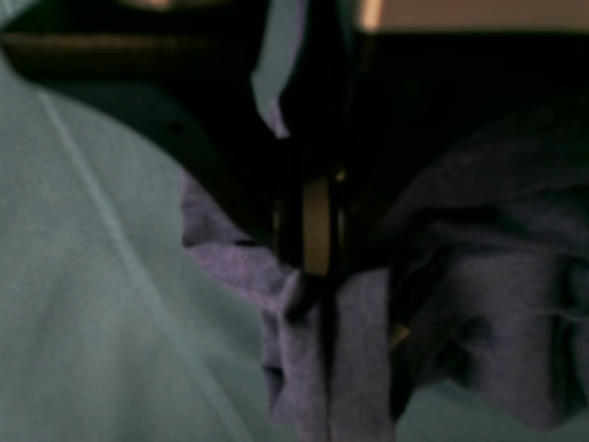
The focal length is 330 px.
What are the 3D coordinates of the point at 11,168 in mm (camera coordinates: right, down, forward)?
(-134, -25, 159)

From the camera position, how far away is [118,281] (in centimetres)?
17.4

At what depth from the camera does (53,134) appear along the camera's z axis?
157mm

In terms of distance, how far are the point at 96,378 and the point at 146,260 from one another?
2.98 inches

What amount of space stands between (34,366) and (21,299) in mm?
40

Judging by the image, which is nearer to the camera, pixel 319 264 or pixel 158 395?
pixel 319 264

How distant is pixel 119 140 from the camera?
6.24 inches

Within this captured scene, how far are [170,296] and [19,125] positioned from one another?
0.11 meters

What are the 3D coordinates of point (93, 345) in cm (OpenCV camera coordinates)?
(-10.9, 6.7, 18.2)

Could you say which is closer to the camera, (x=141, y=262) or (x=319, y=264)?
(x=319, y=264)

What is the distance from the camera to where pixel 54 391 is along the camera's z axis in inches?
7.38

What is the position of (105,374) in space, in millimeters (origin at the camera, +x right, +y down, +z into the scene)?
(-105, 85, 186)

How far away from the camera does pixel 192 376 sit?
189mm

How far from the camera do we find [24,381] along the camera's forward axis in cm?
18.5

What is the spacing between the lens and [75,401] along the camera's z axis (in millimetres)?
189

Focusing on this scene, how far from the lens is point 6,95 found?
0.499 feet

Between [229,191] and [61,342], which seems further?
[61,342]

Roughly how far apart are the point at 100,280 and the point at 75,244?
0.02 meters

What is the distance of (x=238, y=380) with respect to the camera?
7.52 inches

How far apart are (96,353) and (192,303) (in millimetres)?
59

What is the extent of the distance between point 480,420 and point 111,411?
22.2 cm
